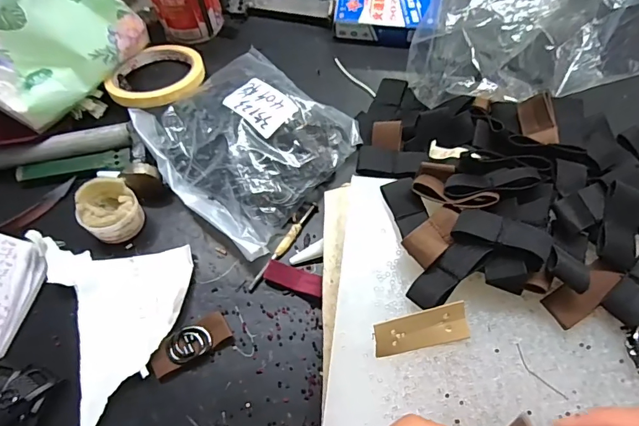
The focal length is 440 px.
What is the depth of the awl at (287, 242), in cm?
37.1
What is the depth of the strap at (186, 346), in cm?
34.1
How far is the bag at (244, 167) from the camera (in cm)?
38.7
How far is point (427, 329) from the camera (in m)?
0.280
